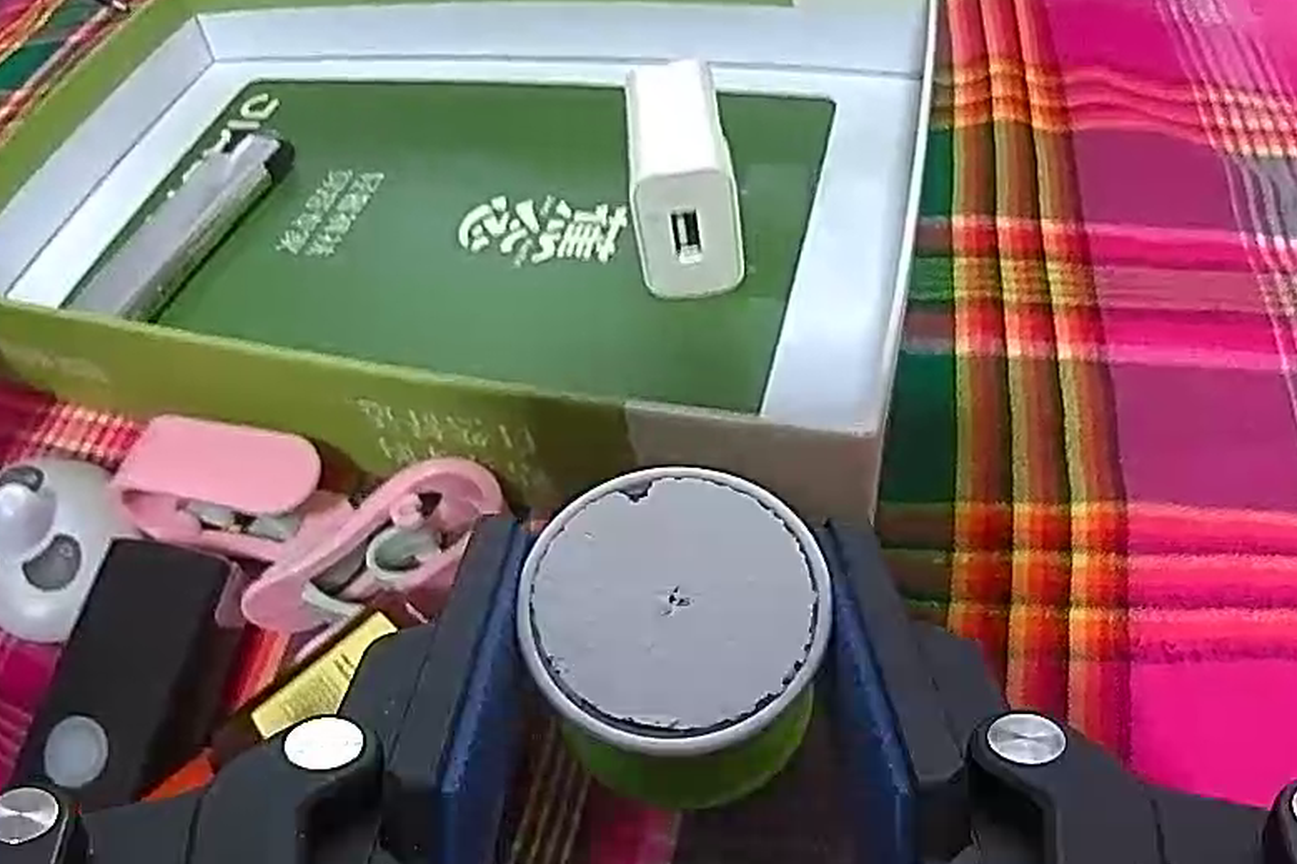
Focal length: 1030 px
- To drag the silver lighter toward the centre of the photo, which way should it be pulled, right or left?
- right
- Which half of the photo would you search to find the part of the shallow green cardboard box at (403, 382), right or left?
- left
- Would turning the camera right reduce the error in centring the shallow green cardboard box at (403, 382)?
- no
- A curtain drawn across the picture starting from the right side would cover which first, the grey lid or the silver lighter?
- the grey lid
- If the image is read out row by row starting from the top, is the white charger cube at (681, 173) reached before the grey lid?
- yes
